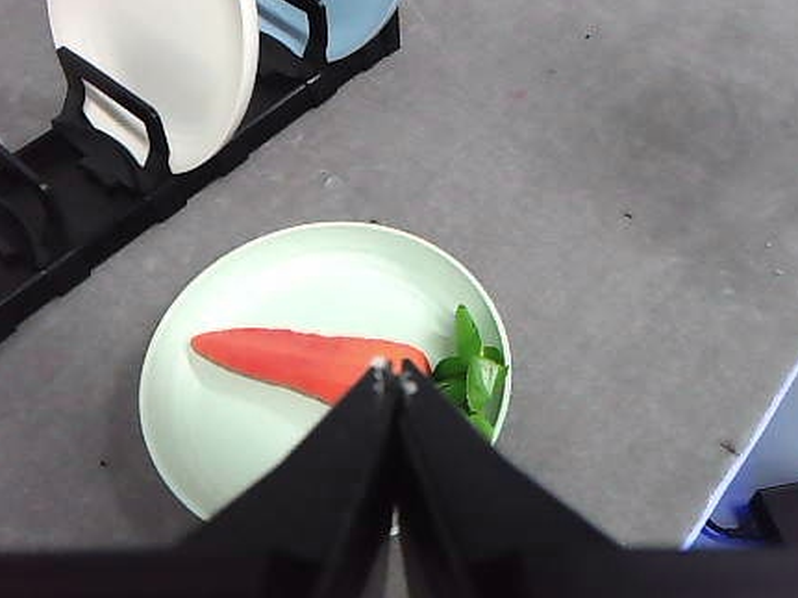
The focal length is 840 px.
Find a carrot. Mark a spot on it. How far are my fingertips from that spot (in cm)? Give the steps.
Where the fingertips would meet: at (392, 387), depth ≈ 13.3 cm
Carrot: at (319, 365), depth ≈ 45.7 cm
Forward = object depth - fingertip depth = 45.7 - 13.3 = 32.4 cm
Right of the fingertips ≈ -4.0 cm
Down from the fingertips ≈ 5.4 cm
Straight-line distance = √(forward² + right² + down²) = √(32.4² + (-4.0)² + 5.4²) = 33.1 cm
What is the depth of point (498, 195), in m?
0.563
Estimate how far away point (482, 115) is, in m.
0.612
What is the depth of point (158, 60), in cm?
56.5
